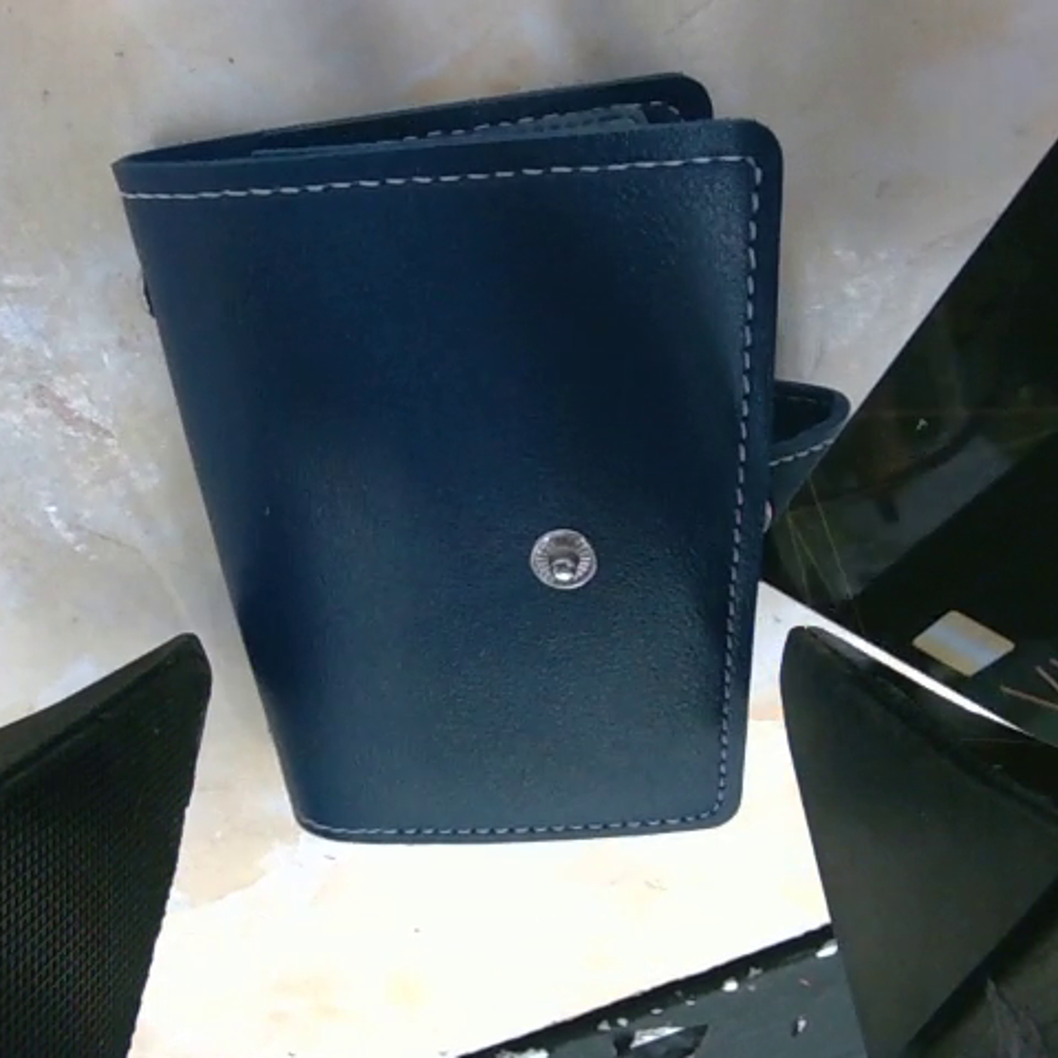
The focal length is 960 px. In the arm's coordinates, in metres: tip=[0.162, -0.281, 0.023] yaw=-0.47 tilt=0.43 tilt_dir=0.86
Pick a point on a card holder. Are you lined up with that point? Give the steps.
Card holder: pixel (461, 285)
Going straight down, the gripper lands at: (500, 652)
Error right in the image ≈ -0.006 m
Error up in the image ≈ 0.060 m
Image right, in the arm's axes = (cos(yaw), sin(yaw)) = (cos(-0.47), sin(-0.47)) = (0.892, -0.453)
Image up, in the arm's axes = (-sin(yaw), cos(yaw)) = (0.453, 0.892)
Move = error right × image right + error up × image up = -0.006 × (0.892, -0.453) + 0.060 × (0.453, 0.892) = (0.022, 0.056) m
Goal = tip + move = (0.162, -0.281) + (0.022, 0.056) = (0.184, -0.225) m
Length of the move = √(0.022² + 0.056²) = 0.060 m
Lined up (within 0.02 m)? 0.060 ≥ 0.02, so no
